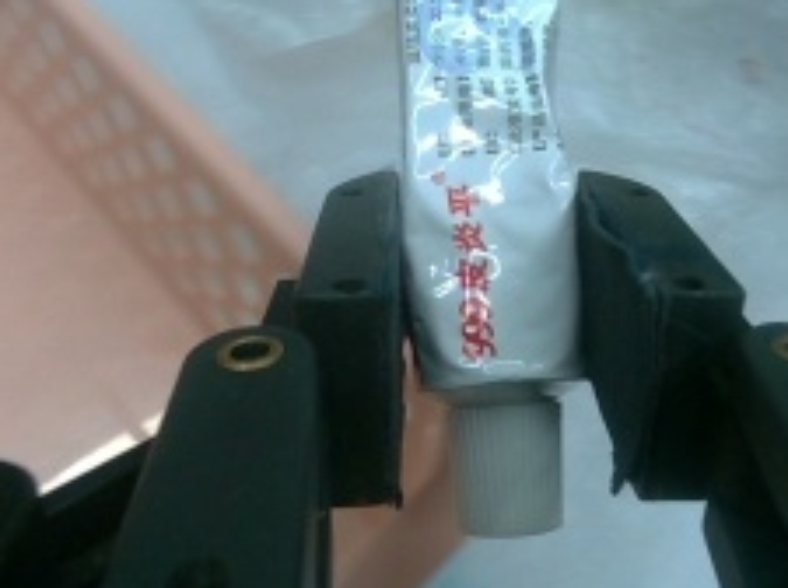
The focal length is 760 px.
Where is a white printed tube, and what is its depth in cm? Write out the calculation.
Position in the image: (492, 180)
Opposite edges: (403, 204), (574, 194)
Apparent size = sqrt((574 - 403)^2 + (204 - 194)^2) = 171 px
Actual size ≈ 2.0 cm
Depth = focal length * actual size / apparent size = 760 * 2.0 / 171 = 8.9 cm
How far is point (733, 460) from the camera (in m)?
0.066
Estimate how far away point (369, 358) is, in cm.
6.9
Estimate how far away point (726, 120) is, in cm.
29.2
